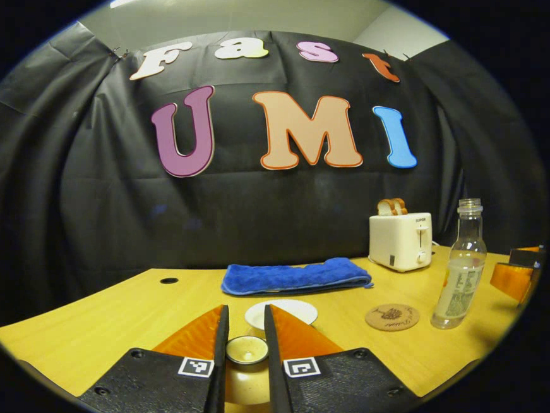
What's the straight distance from point (x=234, y=231) over to the open teacup at (x=247, y=350)? Roughly is fine. Reply in plain English.
Estimated: 21 in.
Point (x=352, y=281) is how far from the counter at (x=108, y=315)? Roughly is fine. Reply in plain English.
roughly 19 in
How far from the camera would you say the round cork coaster at (x=392, y=316) is? Roughly is fine. Reply in plain English.
Around 9 in.
Is the distance from the camera to the counter at (x=108, y=315) smaller than the distance from the camera to the open teacup at (x=247, y=350)? Yes or no?
No.
What's the distance to the folded blue towel at (x=295, y=276) from the camera position? Roughly is fine. Reply in plain English.
Close to 16 in.
Is point (x=147, y=208) more in the foreground than point (x=382, y=275)? Yes or no?
No.
By how much does the camera's distance to point (x=366, y=169) exceed its distance to point (x=160, y=331)? Roughly is fine. Reply in plain English.
The gap is 16 in.
